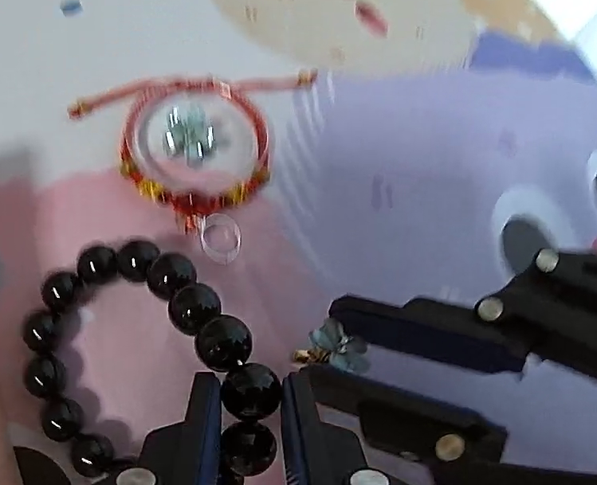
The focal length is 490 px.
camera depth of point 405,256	21 cm
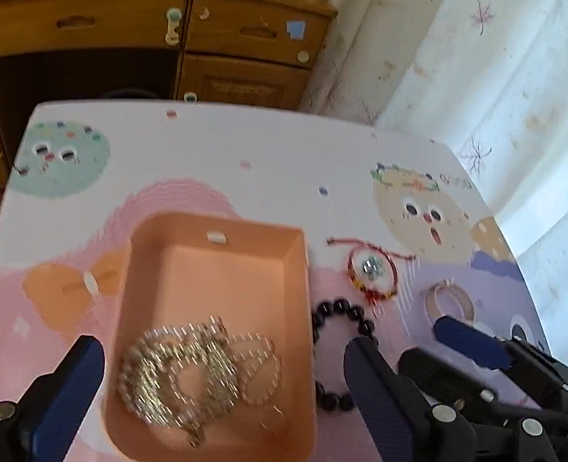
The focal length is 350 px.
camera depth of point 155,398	20 cm
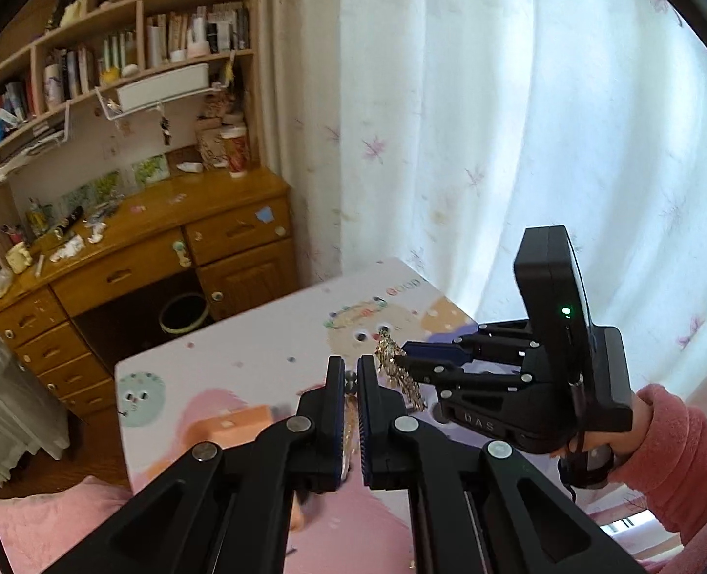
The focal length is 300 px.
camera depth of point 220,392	43 cm
